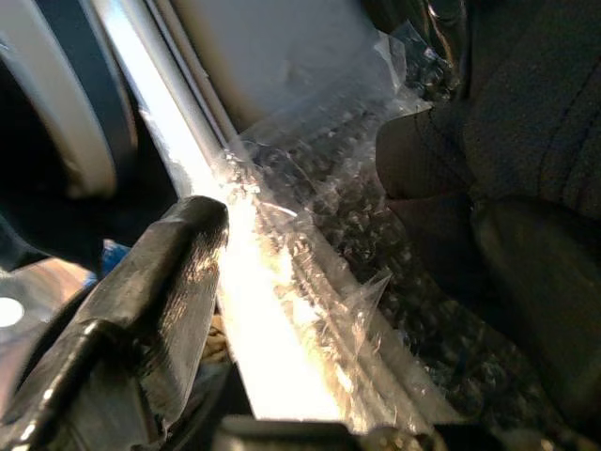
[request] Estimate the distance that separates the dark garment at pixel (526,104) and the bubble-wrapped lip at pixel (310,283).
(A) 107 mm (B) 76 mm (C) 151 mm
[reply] (B) 76 mm
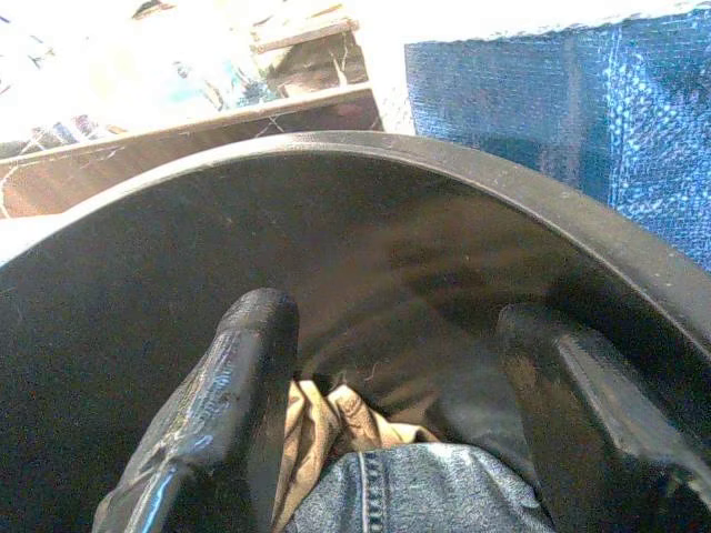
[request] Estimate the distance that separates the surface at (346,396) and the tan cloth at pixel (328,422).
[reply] 22 mm
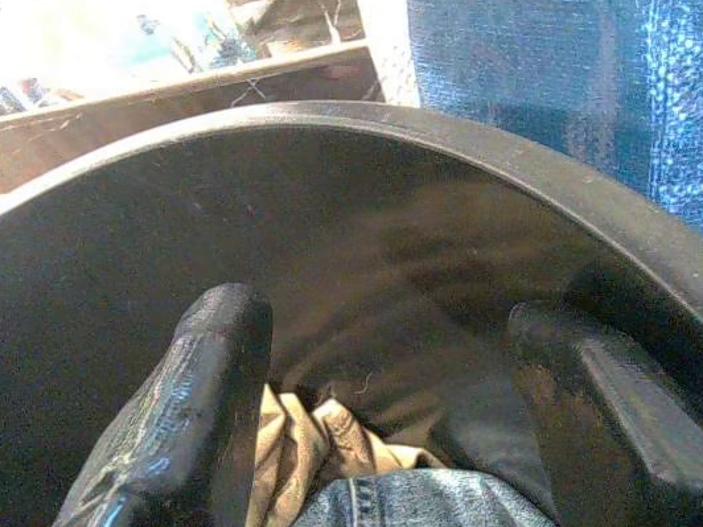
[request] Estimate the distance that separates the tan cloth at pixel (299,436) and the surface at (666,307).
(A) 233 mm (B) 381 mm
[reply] (A) 233 mm
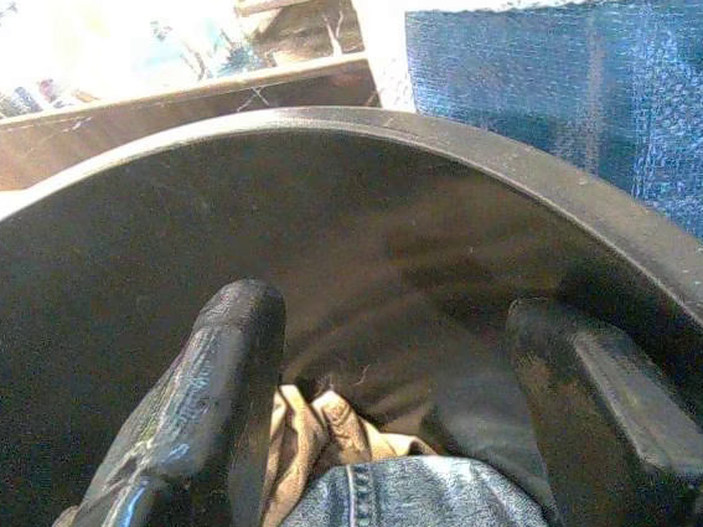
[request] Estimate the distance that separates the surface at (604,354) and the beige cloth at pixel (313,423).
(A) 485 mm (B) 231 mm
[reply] (B) 231 mm
